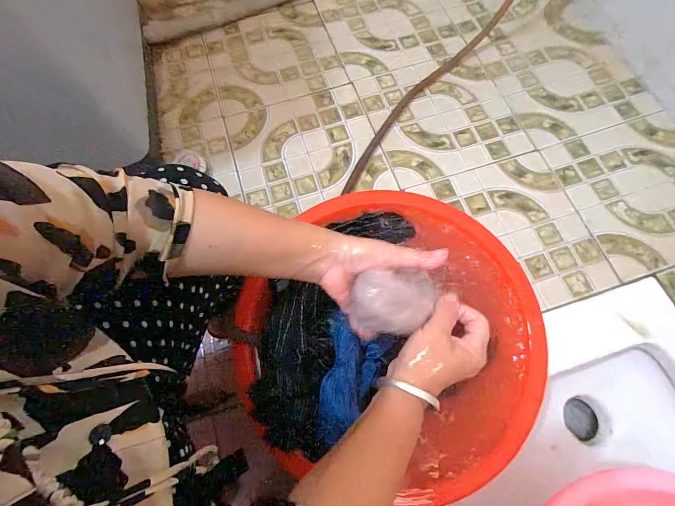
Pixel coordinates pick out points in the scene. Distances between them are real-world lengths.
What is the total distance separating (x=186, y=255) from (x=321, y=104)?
0.56m

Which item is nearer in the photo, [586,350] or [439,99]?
[586,350]

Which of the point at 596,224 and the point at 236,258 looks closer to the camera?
the point at 236,258

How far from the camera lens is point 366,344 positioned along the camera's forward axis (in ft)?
1.35

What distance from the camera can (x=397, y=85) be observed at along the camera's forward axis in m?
0.73

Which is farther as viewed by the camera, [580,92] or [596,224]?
[580,92]

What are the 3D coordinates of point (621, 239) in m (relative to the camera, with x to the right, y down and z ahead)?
(0.532, -0.025, 0.606)

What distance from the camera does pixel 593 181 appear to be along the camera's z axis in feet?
2.11

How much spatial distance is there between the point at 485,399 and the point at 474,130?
53.6 cm

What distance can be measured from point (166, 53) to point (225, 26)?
158 mm

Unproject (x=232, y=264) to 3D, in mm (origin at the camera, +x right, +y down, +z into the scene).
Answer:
(-102, 11, 311)

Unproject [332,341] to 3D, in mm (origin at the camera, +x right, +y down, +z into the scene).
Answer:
(-7, 114, 419)

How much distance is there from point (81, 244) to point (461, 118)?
2.329 feet

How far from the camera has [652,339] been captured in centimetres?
55.2

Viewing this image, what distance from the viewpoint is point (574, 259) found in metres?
0.59

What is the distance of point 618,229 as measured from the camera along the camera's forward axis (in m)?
0.61

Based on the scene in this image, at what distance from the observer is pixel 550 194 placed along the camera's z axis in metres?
0.64

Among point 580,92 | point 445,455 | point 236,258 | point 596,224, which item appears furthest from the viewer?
point 580,92

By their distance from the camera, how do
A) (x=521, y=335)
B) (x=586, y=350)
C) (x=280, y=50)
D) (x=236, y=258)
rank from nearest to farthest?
(x=236, y=258)
(x=521, y=335)
(x=586, y=350)
(x=280, y=50)

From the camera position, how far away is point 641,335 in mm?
555

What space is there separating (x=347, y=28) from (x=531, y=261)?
678 mm

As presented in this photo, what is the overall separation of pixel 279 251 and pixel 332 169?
1.276 feet

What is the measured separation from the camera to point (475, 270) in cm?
48.7
